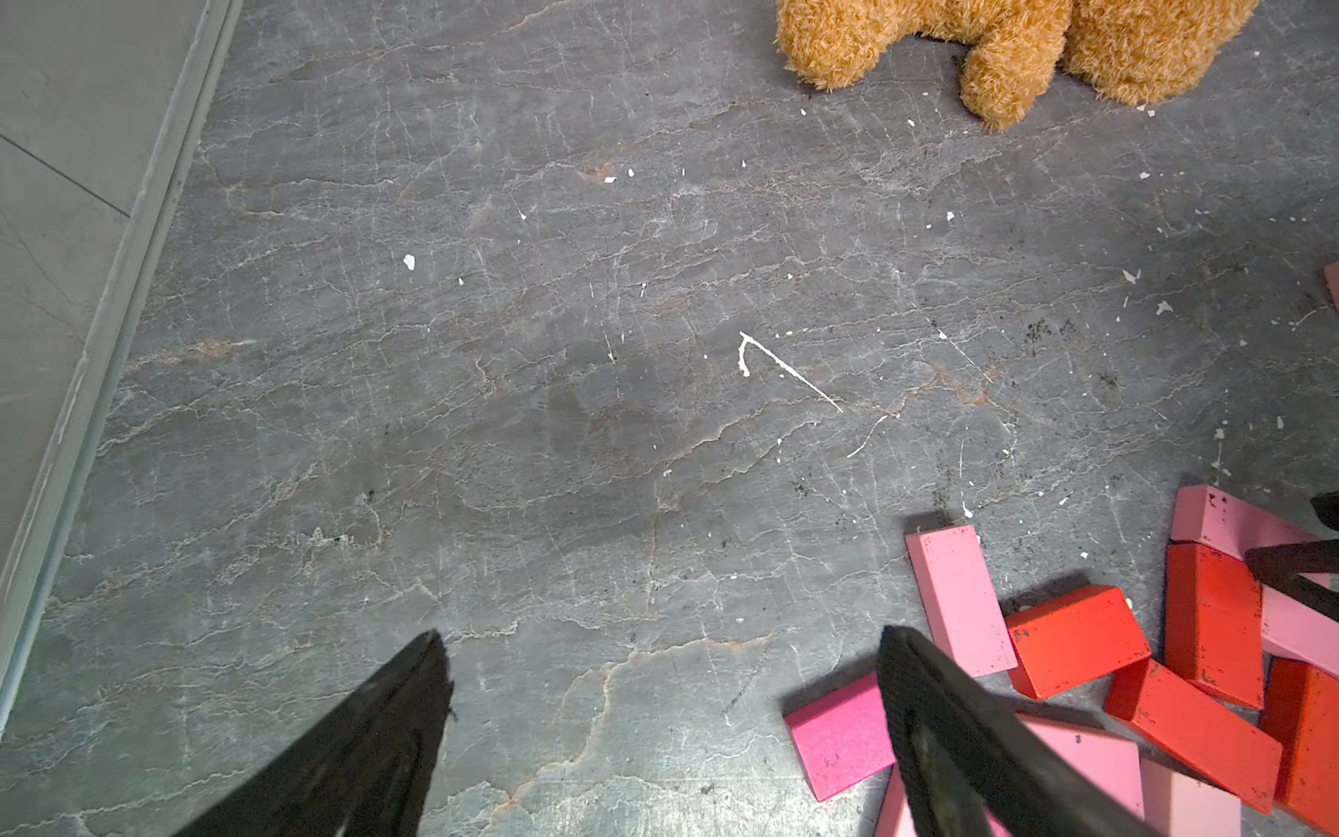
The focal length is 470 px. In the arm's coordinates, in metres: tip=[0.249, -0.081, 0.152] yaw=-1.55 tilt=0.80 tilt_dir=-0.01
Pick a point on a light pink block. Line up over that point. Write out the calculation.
Light pink block: at (955, 585)
Spot straight below the gripper: (660, 610)
Error right in the picture: about 0.135 m
Error up in the picture: about 0.010 m
Picture right, in the arm's axes = (cos(yaw), sin(yaw)) = (cos(-1.55), sin(-1.55)) = (0.021, -1.000)
Picture up, in the arm's axes = (-sin(yaw), cos(yaw)) = (1.000, 0.021)
Move = error right * picture right + error up * picture up = 0.135 * (0.021, -1.000) + 0.010 * (1.000, 0.021) = (0.013, -0.135) m
New position = tip + move = (0.249, -0.081) + (0.013, -0.135) = (0.262, -0.216) m
Length of the move = sqrt(0.013^2 + (-0.135)^2) = 0.136 m
Lined up before moving (within 0.02 m)? 0.136 >= 0.02, so no
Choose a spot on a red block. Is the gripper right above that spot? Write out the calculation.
Red block: at (1076, 637)
Spot straight below the gripper: (660, 610)
Error right in the picture: about 0.188 m
Error up in the picture: about -0.011 m
Picture right, in the arm's axes = (cos(yaw), sin(yaw)) = (cos(-1.55), sin(-1.55)) = (0.021, -1.000)
Picture up, in the arm's axes = (-sin(yaw), cos(yaw)) = (1.000, 0.021)
Move = error right * picture right + error up * picture up = 0.188 * (0.021, -1.000) + (-0.011) * (1.000, 0.021) = (-0.007, -0.188) m
New position = tip + move = (0.249, -0.081) + (-0.007, -0.188) = (0.242, -0.269) m
Length of the move = sqrt((-0.007)^2 + (-0.188)^2) = 0.188 m
Lined up (within 0.02 m)? 0.188 >= 0.02, so no
